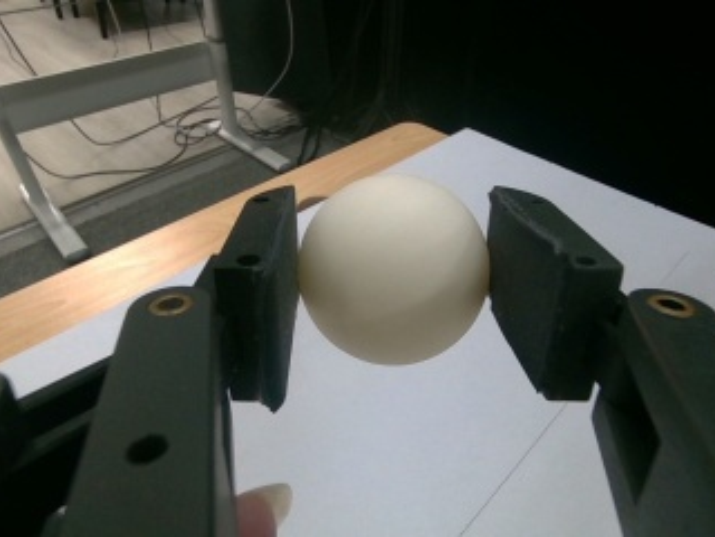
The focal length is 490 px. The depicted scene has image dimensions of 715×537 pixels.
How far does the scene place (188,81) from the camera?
1906 millimetres

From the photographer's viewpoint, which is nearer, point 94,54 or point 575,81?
point 575,81

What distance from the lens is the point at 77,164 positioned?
1.987 meters

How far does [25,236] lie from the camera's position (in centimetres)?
161.8

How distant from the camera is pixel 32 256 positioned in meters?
1.537

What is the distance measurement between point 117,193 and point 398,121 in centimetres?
108.6

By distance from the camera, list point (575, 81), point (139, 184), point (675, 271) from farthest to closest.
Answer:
point (139, 184) → point (575, 81) → point (675, 271)

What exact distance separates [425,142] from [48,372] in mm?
522

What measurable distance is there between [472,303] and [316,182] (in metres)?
0.502

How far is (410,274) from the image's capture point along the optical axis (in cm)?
10.3

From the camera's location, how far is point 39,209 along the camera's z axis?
1.634 metres

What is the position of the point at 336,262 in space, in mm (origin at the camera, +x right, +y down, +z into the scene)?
(-5, -1, 106)

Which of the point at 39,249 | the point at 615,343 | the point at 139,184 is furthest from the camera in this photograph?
the point at 139,184

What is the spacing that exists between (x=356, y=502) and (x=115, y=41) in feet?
12.464

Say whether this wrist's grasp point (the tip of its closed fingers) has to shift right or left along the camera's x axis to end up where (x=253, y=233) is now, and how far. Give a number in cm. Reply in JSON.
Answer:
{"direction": "left", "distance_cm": 2.5}

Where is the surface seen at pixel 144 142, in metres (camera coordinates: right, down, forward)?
(-0.947, -0.562, 2.156)

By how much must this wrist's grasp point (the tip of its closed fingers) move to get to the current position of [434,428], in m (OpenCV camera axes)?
(0.045, 0.108, 0.206)

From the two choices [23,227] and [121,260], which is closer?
[121,260]

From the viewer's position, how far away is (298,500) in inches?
10.93

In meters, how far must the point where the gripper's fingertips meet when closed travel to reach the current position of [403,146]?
0.583

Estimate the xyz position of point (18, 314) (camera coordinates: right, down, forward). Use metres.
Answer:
(-0.291, 0.039, 0.416)

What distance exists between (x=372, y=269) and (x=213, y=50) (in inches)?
81.51

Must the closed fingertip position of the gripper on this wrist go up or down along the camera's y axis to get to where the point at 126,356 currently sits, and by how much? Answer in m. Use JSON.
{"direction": "down", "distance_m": 0.016}

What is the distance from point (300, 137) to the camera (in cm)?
222.5

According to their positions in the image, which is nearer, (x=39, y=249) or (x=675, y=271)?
(x=675, y=271)

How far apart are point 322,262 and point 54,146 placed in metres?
2.442

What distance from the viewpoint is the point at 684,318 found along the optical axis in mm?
73
